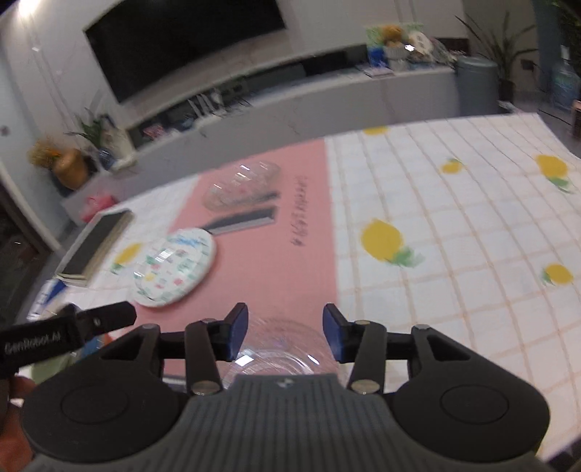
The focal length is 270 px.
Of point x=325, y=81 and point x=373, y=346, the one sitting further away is point x=325, y=81.
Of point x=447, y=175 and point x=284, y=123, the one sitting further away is point x=284, y=123.
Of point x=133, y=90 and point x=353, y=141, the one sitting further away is point x=133, y=90.
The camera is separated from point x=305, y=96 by 1.28 metres.
